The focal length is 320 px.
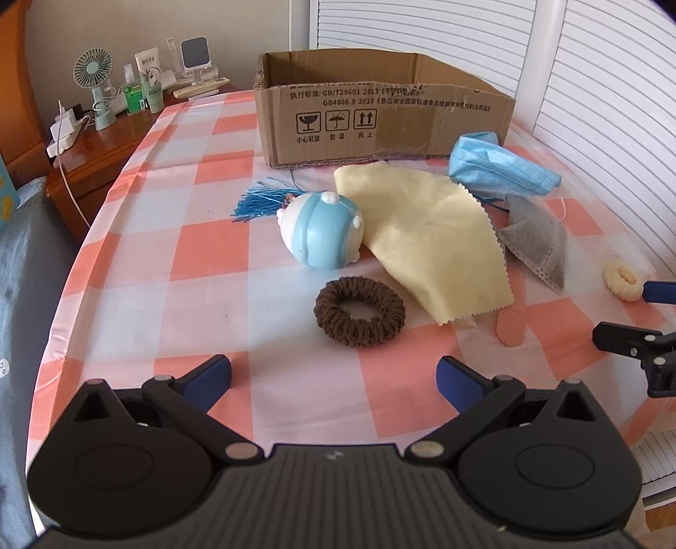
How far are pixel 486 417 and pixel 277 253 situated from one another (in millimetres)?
162

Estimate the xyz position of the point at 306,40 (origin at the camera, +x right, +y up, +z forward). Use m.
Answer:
(-0.094, 0.795, 0.811)

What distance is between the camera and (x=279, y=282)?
0.609 feet

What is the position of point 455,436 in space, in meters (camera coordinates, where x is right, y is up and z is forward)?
(0.027, -0.035, 0.062)

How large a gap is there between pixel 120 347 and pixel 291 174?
0.191m

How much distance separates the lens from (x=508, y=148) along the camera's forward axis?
1.060ft

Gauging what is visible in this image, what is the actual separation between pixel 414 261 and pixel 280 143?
154 millimetres

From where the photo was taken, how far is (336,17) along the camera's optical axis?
2.192ft

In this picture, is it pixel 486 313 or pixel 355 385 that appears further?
pixel 486 313

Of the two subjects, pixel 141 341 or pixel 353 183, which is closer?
pixel 141 341

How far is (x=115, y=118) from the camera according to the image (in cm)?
53.6

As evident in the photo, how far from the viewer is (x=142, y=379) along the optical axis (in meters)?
0.139

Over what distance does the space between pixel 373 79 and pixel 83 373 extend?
0.509m

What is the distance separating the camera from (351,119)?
23.7 cm

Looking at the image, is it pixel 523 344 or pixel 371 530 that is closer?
pixel 371 530

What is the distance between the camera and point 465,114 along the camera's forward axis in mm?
246

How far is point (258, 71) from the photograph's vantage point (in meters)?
0.267
